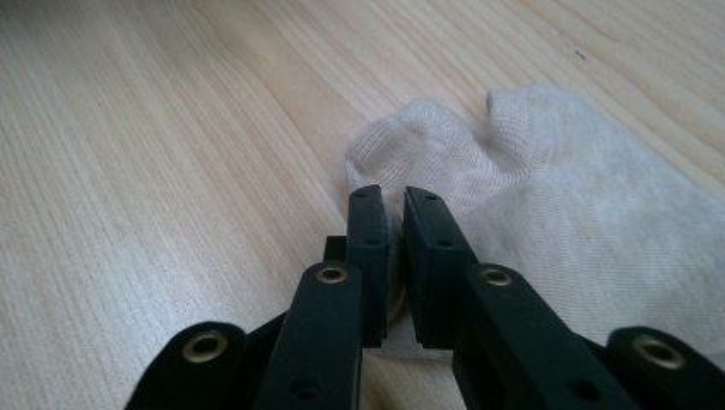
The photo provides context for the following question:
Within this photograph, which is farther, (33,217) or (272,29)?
(272,29)

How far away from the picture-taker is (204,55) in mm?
145

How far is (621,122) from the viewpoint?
140 millimetres

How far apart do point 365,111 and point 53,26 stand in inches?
5.12

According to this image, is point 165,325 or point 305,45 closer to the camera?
point 165,325

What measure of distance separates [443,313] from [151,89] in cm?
12.9

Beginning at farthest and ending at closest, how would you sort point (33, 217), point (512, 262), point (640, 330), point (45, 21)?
1. point (45, 21)
2. point (33, 217)
3. point (512, 262)
4. point (640, 330)

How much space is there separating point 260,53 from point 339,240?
0.096 m

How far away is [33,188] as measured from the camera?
0.382 feet

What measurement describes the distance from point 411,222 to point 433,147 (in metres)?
0.028

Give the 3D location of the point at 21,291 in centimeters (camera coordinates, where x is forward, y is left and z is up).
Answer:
(10.3, 9.5, -2.4)

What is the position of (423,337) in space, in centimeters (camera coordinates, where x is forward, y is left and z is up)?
(7.8, -1.3, -2.8)

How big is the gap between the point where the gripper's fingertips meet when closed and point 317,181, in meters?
0.030

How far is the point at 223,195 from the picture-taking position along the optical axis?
0.390 feet

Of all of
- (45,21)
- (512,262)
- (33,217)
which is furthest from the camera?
(45,21)

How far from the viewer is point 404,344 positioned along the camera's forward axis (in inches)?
3.61

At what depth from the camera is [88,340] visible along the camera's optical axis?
9.8 cm

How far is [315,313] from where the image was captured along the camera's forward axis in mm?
61

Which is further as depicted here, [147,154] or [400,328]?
[147,154]

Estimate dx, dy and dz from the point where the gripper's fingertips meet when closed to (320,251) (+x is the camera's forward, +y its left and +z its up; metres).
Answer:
(-0.001, 0.021, -0.006)

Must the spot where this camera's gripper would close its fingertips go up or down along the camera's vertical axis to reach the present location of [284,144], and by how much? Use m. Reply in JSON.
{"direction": "up", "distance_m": 0.030}

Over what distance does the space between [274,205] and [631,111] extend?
0.139 metres

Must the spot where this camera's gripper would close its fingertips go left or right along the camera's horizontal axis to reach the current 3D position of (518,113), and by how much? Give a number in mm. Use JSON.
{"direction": "right", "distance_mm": 35}

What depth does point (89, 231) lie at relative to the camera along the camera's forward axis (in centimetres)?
11.1

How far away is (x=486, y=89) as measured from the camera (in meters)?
0.144

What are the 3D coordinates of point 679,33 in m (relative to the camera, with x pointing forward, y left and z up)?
(0.164, -0.142, 0.077)
